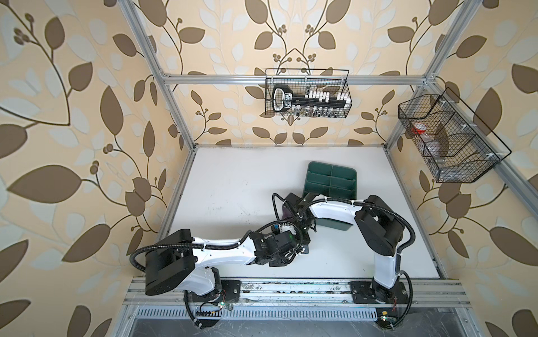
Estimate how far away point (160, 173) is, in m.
0.967
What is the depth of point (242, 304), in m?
0.727
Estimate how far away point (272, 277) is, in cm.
78.8
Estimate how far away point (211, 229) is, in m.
0.784
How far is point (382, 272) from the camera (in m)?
0.602
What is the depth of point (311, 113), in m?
0.902
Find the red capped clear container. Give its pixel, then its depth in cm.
(418, 128), 82.1 cm
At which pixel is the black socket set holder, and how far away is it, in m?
(314, 103), 0.846 m
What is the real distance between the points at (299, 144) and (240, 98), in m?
0.452
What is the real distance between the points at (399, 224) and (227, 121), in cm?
93.0
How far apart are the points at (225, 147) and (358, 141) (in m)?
0.799
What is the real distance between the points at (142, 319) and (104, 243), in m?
0.298
